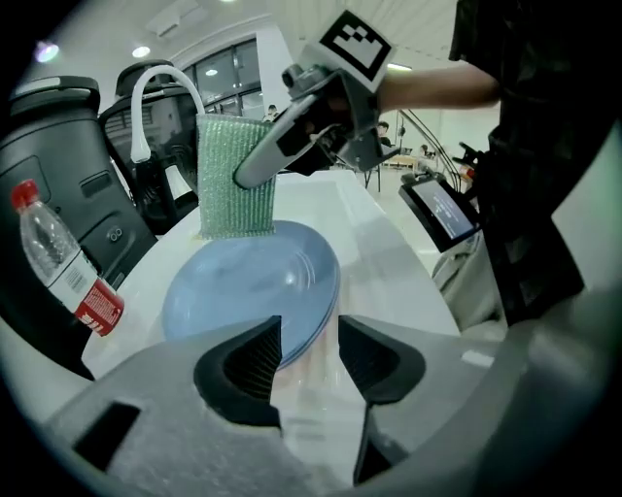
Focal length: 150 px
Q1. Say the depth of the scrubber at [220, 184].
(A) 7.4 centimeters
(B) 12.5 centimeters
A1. B

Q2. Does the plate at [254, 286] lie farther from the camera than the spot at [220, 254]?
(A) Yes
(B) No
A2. B

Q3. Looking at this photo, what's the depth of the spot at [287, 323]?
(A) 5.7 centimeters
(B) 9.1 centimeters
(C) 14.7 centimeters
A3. C

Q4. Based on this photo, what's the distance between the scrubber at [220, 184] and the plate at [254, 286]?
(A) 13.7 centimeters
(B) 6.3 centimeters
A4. A

